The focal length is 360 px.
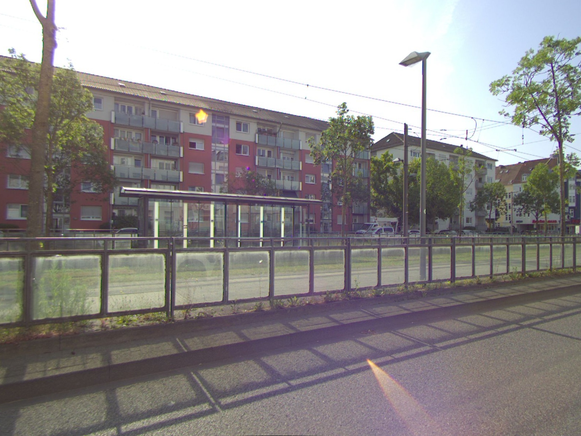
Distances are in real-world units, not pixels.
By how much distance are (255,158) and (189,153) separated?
29.6ft

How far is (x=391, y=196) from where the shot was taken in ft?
202

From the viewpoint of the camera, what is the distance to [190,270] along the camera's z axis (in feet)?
34.8

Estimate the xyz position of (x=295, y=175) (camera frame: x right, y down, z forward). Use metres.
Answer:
(0.61, -5.48, 48.00)

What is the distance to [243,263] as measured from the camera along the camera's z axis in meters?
12.8

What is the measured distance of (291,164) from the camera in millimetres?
46966

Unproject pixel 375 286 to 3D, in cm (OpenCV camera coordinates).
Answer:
(151, 118, 642)

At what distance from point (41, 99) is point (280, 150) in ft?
145

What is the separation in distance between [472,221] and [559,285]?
71.0 meters

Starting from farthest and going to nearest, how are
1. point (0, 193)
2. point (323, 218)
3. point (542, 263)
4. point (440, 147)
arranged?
1. point (440, 147)
2. point (323, 218)
3. point (0, 193)
4. point (542, 263)

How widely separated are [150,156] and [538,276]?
37.5 meters

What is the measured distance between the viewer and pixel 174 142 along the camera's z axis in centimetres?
3893

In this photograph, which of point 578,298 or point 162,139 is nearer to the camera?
point 578,298

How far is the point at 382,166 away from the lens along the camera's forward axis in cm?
5514

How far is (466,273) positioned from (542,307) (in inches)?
58.7

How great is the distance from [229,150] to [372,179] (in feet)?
76.8

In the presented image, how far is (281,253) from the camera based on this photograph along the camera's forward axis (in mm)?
15903

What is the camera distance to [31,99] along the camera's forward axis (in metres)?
4.06

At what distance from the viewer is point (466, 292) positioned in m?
6.80

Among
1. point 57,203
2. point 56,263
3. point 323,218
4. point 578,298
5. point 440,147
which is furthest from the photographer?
point 440,147

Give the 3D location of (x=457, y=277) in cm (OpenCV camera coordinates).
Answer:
(364, 125, 788)

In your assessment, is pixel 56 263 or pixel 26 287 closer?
pixel 56 263
